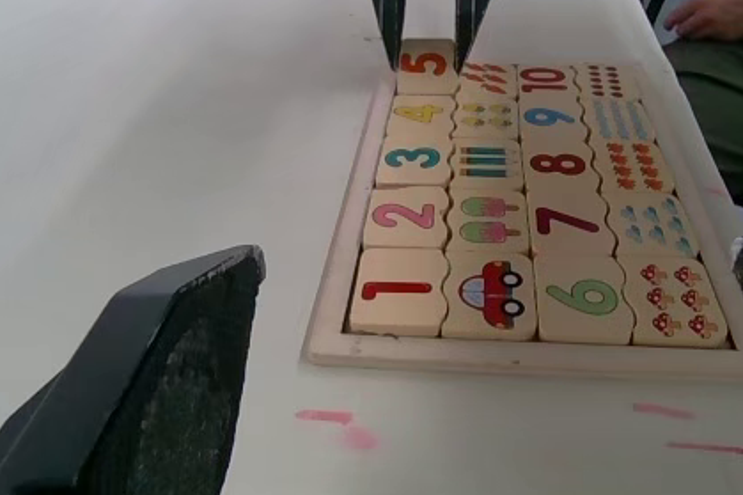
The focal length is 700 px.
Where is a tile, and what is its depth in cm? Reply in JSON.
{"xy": [396, 298], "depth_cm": 21.5}
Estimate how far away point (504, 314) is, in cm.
21.0
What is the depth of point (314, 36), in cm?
38.1
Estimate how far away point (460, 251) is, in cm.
23.4
